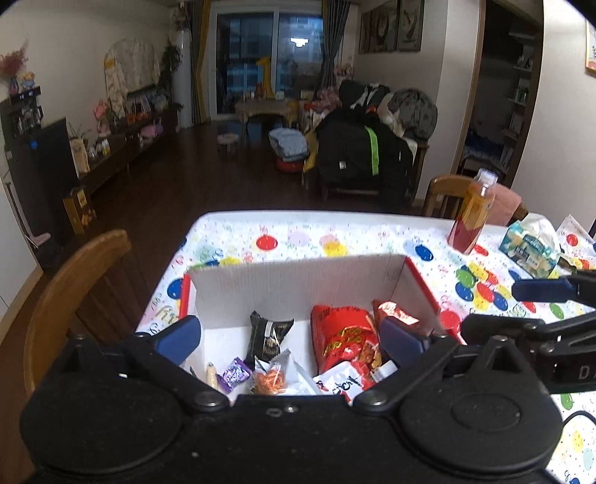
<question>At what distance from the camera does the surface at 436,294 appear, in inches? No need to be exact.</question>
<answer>It's roughly 17 inches from the lens.</answer>
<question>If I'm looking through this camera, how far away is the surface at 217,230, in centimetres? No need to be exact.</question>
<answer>The depth is 54 centimetres.</answer>
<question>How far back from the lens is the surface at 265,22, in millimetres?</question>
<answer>3298 millimetres from the camera.</answer>
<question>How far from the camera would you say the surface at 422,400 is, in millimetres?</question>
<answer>55 millimetres.</answer>
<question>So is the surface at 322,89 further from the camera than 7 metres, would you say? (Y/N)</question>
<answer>N.</answer>
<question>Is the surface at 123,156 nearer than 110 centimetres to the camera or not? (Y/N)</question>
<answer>N.</answer>
